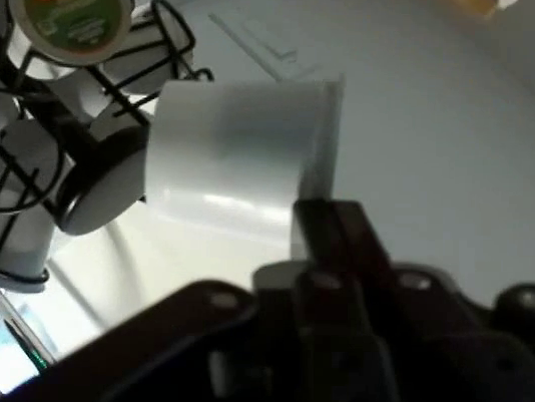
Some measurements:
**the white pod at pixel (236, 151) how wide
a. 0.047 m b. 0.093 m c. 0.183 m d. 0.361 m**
a

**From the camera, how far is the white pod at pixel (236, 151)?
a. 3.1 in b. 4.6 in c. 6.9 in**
c

